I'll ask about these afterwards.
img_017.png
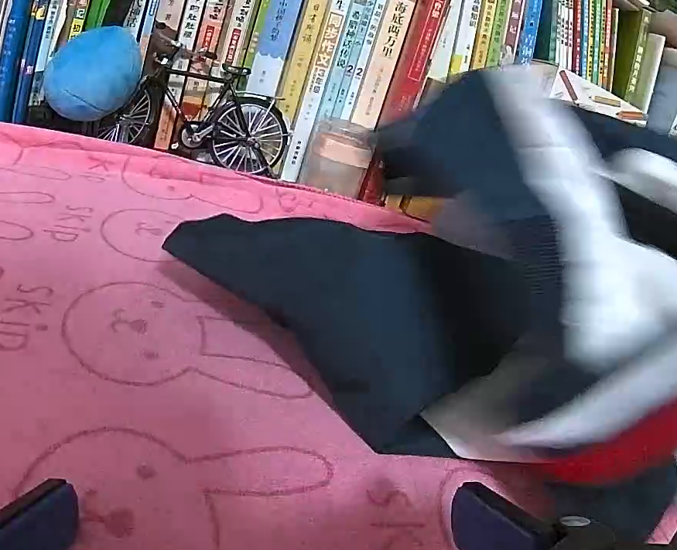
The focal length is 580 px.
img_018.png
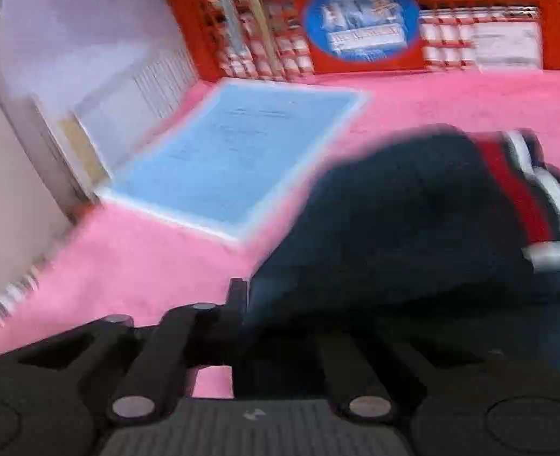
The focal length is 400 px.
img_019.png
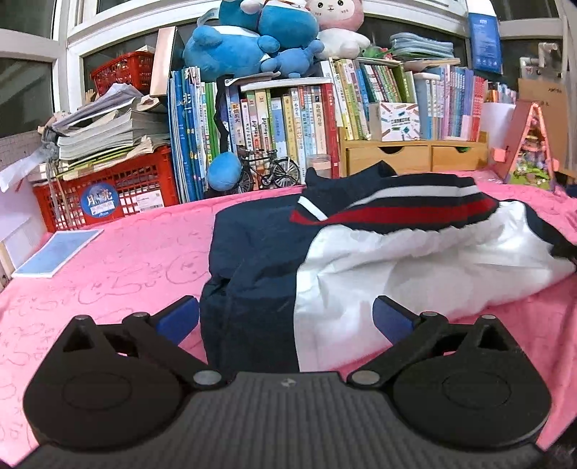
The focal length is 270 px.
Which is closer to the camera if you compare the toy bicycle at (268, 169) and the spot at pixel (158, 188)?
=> The spot at pixel (158, 188)
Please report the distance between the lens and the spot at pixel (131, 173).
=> Approximately 459 mm
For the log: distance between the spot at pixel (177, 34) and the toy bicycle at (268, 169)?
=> Approximately 359 mm
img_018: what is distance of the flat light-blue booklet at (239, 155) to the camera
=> Approximately 294 mm
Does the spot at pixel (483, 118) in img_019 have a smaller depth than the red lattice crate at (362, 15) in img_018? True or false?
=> False
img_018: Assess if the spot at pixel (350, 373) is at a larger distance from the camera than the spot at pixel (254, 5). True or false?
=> False
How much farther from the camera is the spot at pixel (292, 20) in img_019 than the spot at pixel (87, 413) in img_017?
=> 269 mm
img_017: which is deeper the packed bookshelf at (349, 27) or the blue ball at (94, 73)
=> The packed bookshelf
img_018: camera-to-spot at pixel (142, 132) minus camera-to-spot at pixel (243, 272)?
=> Approximately 142 mm
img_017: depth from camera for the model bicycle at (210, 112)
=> Approximately 445 mm
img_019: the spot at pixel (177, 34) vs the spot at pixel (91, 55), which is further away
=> The spot at pixel (91, 55)
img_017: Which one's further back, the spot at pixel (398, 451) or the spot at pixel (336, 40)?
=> The spot at pixel (336, 40)
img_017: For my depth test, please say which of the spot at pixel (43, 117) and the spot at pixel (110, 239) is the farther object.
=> The spot at pixel (43, 117)
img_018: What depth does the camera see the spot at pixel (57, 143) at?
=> Approximately 272 mm
